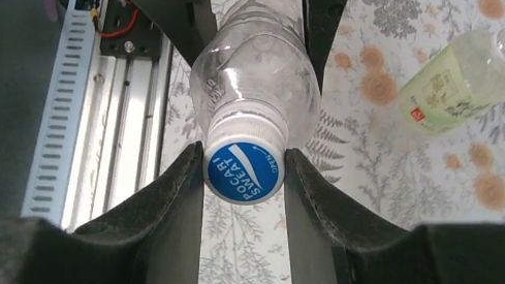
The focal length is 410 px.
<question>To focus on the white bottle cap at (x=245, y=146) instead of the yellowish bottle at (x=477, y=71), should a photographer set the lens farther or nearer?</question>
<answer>nearer</answer>
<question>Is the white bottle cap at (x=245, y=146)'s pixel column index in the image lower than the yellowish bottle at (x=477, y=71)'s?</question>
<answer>yes</answer>
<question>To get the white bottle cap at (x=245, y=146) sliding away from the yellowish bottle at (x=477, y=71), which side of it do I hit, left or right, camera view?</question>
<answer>right</answer>
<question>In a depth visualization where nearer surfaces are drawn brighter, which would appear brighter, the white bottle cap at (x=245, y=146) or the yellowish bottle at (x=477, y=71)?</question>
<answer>the white bottle cap</answer>
